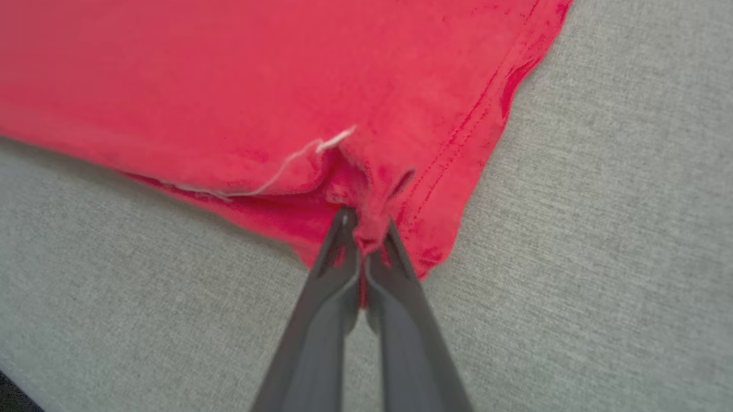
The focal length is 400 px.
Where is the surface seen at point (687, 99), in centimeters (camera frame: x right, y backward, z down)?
(13.4, -16.4, -4.4)

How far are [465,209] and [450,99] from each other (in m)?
0.047

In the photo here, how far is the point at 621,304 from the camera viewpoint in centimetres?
14.3

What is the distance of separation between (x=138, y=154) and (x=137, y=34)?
8.7 centimetres

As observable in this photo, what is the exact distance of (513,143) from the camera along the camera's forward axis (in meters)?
0.166

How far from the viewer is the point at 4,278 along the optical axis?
0.192 m

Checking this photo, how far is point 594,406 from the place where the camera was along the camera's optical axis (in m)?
0.136

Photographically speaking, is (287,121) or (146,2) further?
(146,2)

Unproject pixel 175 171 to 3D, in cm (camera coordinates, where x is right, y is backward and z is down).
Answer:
(-8.5, -17.0, -1.5)

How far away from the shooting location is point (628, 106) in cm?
16.6

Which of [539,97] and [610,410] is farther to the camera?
[539,97]

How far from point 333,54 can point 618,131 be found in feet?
0.423

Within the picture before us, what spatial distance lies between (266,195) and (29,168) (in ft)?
0.511

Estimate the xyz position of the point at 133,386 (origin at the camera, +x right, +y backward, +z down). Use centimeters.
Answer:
(-9.9, -16.4, 7.6)

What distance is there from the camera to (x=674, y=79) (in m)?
0.168

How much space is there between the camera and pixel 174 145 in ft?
0.584

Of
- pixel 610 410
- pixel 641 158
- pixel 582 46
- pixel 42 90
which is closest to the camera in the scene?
pixel 610 410

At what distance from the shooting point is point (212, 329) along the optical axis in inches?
6.47

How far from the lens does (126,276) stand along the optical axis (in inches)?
7.01

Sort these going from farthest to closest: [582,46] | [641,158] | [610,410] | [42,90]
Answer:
[42,90], [582,46], [641,158], [610,410]

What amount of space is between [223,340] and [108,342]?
57 mm

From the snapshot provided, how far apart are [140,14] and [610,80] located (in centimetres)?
25.3

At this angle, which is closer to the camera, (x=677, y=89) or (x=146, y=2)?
(x=677, y=89)
